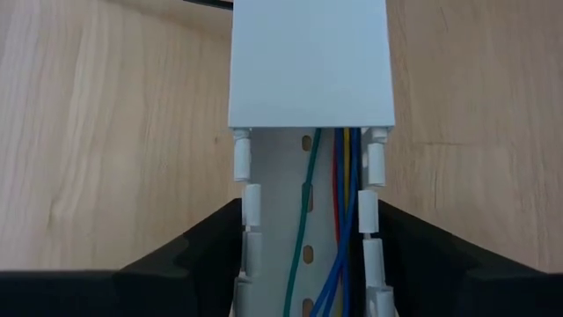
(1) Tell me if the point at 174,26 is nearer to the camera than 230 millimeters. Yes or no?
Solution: Yes.
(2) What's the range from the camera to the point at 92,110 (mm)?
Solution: Depth: 142 millimeters.
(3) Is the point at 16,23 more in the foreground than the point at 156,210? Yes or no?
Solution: No.
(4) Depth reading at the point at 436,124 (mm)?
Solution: I'd estimate 132 millimeters.
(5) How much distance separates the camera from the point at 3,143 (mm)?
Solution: Estimated at 141 millimeters.
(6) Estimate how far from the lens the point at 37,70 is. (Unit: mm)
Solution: It's roughly 147 millimeters from the lens.
